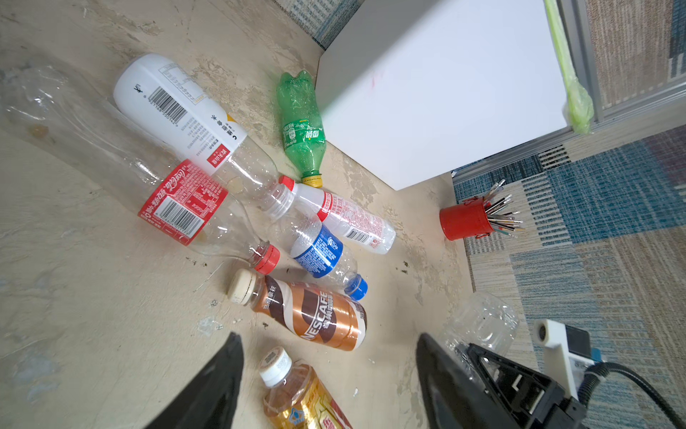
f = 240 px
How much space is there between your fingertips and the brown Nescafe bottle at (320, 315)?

7.0 inches.

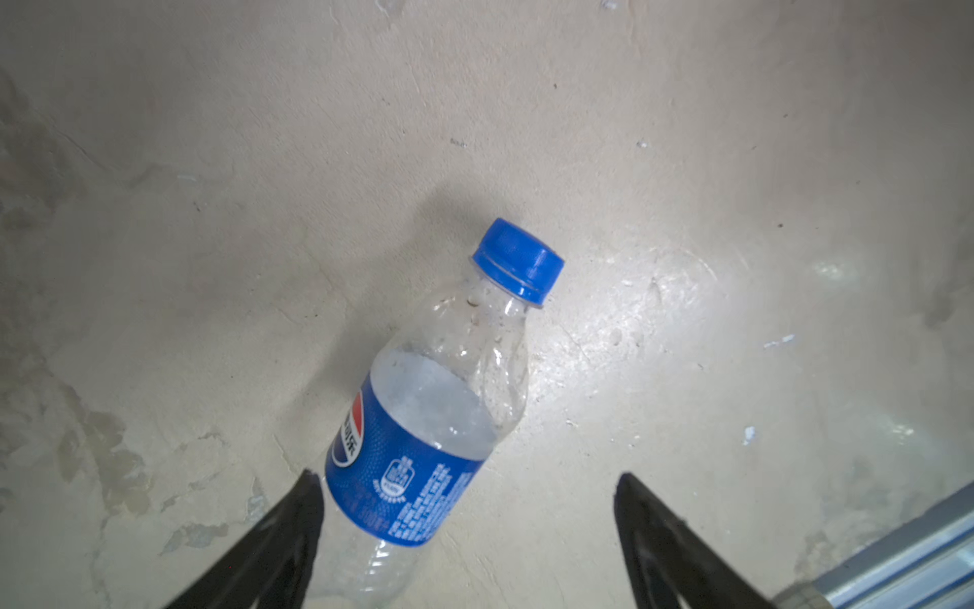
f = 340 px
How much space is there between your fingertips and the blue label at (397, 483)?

1.3 inches.

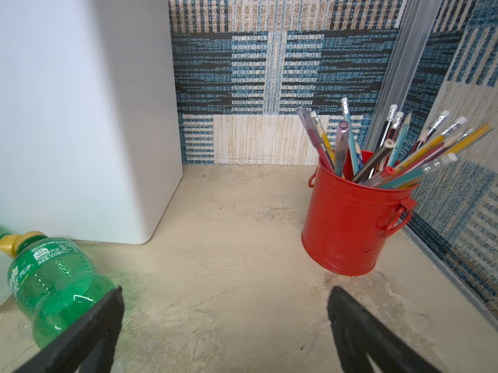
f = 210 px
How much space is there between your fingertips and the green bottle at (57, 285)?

6.7 inches.

